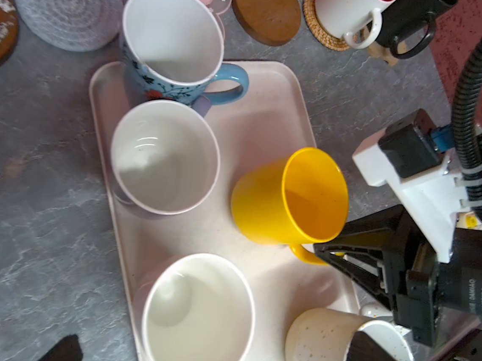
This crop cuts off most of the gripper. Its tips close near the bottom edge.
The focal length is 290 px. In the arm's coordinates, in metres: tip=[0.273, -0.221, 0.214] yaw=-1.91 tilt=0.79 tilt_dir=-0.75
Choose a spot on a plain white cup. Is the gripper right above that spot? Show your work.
Plain white cup: pixel (195, 312)
Going straight down, the gripper lands at: (136, 292)
Gap right in the picture ~ 0.056 m
Gap up in the picture ~ -0.020 m
Picture right, in the arm's axes = (cos(yaw), sin(yaw)) = (cos(-1.91), sin(-1.91)) = (-0.333, -0.943)
Picture up, in the arm's axes = (-sin(yaw), cos(yaw)) = (0.943, -0.333)
Move = gap right * picture right + gap up * picture up = 0.056 * (-0.333, -0.943) + (-0.020) * (0.943, -0.333) = (-0.038, -0.046) m
New position = tip + move = (0.273, -0.221) + (-0.038, -0.046) = (0.235, -0.267) m
Distance to move = sqrt((-0.038)**2 + (-0.046)**2) = 0.060 m
Lined up (within 0.02 m)? 0.060 >= 0.02, so no
